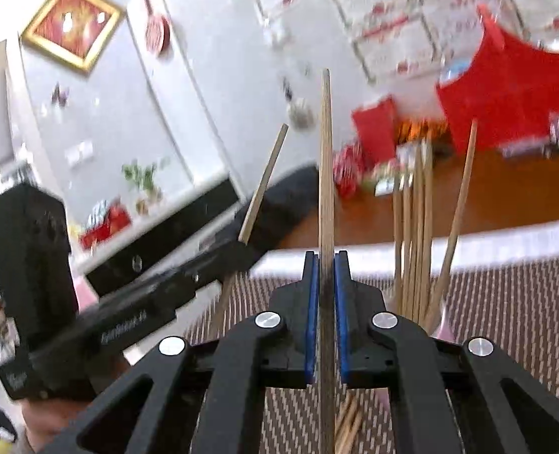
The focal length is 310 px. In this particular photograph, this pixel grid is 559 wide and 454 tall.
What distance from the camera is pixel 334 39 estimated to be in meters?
0.90

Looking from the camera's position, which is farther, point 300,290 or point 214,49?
point 214,49

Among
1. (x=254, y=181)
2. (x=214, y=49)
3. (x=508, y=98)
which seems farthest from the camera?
(x=254, y=181)

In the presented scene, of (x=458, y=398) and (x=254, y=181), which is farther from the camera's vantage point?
(x=254, y=181)

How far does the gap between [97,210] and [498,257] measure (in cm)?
137.7

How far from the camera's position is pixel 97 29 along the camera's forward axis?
4.127 ft

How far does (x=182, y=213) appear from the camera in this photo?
1.35m

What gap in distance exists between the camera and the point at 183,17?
1218mm

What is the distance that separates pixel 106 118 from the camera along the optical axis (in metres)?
1.37

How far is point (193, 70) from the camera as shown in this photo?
4.453 ft

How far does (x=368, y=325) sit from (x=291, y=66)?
116.5 centimetres

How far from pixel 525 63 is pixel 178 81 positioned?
1513mm

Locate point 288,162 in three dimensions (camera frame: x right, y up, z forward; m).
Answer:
(0.035, 0.276, 1.314)

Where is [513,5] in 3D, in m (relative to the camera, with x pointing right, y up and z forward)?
(0.646, 0.613, 0.508)

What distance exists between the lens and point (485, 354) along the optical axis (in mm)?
60

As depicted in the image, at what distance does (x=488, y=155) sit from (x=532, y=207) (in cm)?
31.6

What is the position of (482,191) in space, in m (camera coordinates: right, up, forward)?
(0.395, 0.060, 0.509)

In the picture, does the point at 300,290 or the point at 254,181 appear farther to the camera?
the point at 254,181

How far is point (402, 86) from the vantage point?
2.837 ft

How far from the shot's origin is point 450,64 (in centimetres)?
73.5

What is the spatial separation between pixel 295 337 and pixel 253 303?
494 mm

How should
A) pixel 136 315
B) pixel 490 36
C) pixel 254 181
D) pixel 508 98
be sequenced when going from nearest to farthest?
1. pixel 136 315
2. pixel 490 36
3. pixel 508 98
4. pixel 254 181

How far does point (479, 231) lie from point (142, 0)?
72.69 inches
